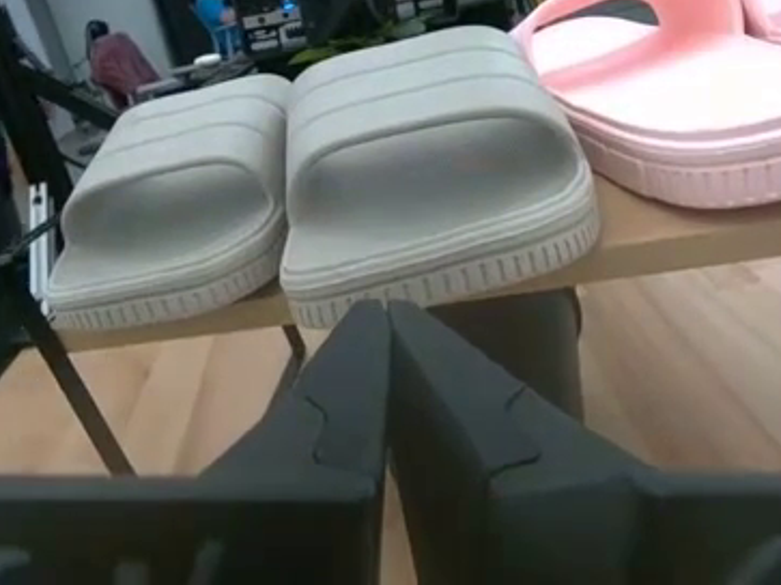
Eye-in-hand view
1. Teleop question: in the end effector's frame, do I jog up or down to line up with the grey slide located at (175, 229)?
Down.
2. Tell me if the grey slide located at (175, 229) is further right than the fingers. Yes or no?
No.
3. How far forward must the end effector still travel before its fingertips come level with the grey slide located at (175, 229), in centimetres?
Around 14.7 cm.
